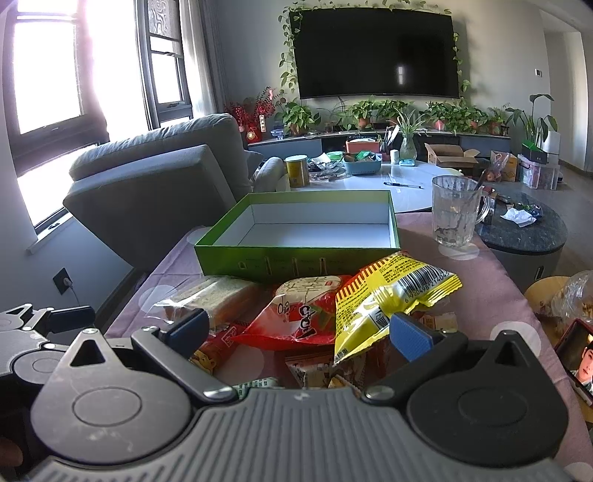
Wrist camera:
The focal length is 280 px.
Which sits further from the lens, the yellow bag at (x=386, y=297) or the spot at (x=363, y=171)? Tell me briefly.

The spot at (x=363, y=171) is further.

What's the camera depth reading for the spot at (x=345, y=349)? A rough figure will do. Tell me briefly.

The camera is 161 mm from the spot at (x=345, y=349).

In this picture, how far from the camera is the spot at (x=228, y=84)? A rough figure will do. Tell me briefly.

It's 2217 mm away.

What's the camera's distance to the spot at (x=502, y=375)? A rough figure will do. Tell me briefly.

I'd estimate 51 mm.

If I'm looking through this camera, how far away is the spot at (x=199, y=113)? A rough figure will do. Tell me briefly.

It's roughly 2027 mm from the lens.

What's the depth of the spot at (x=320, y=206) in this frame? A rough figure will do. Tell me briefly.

Somewhere near 509 mm.

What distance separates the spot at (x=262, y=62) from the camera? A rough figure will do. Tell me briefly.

Close to 2100 mm.

